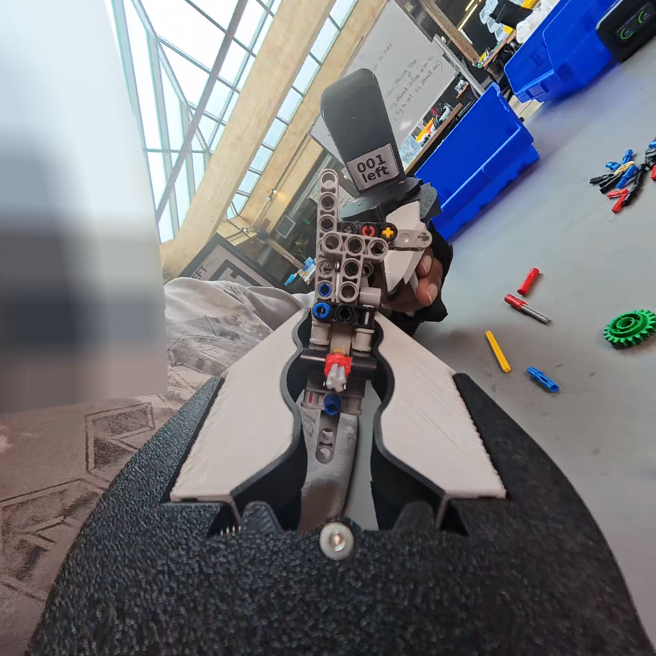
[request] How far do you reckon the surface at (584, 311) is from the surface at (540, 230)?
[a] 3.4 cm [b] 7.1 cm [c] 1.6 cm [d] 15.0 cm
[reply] [d]
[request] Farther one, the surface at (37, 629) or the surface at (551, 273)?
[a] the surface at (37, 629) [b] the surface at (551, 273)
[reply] [b]
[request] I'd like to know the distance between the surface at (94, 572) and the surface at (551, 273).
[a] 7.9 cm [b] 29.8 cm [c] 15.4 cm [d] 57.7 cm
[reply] [b]
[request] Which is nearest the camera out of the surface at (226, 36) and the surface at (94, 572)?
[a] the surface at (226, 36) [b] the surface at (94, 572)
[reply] [b]
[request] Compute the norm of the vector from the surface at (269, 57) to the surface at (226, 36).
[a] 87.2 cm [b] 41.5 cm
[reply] [a]
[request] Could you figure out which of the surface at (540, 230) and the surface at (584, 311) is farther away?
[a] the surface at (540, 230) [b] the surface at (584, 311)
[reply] [a]
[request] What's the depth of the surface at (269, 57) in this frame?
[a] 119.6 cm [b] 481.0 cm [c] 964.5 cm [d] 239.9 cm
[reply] [b]
